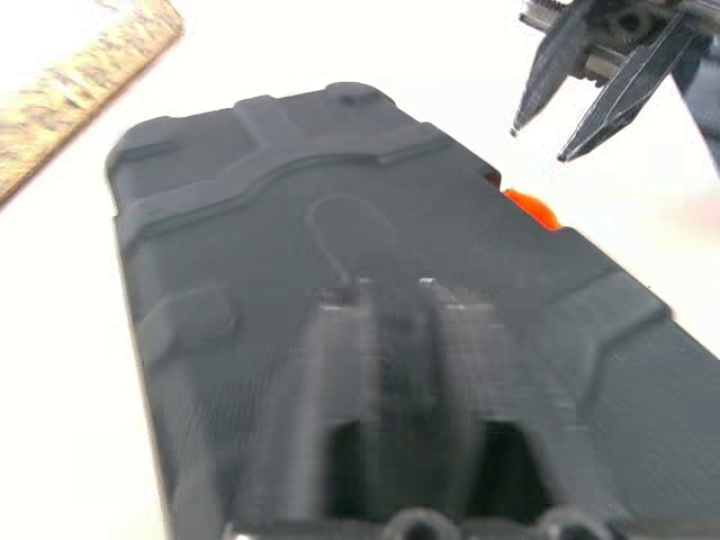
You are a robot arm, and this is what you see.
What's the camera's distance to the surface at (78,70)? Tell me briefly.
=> Around 0.317 metres.
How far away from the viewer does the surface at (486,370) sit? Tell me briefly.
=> 0.065 metres, roughly.
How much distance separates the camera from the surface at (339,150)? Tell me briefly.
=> The camera is 0.180 metres from the surface at (339,150).
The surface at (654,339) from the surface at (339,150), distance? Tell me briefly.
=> Estimated: 0.126 metres.
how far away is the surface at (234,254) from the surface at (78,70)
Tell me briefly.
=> Roughly 0.280 metres in a straight line.
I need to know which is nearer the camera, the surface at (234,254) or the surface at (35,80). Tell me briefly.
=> The surface at (234,254).
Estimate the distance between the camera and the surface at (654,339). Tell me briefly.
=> Its depth is about 0.108 metres.
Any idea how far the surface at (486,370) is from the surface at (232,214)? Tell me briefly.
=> About 0.114 metres.
